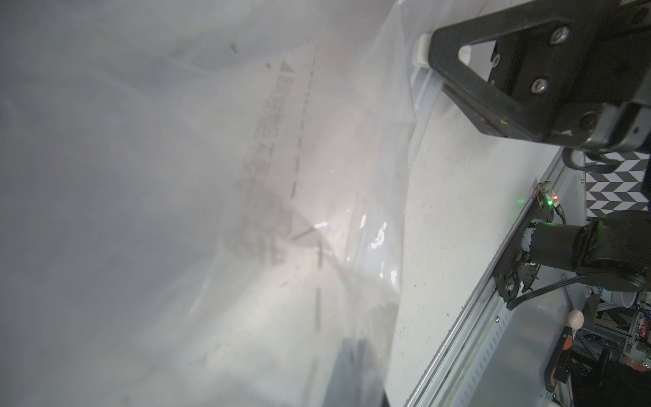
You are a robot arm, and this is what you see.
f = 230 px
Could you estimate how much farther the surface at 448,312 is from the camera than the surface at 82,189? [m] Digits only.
0.187

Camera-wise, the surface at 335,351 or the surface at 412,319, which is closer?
surface at 335,351

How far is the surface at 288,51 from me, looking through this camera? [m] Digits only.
0.135

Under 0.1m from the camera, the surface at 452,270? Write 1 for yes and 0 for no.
0

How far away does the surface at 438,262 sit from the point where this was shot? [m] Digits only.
0.263

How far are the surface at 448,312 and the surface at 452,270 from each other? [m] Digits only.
0.052

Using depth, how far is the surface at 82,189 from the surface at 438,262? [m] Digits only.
0.288

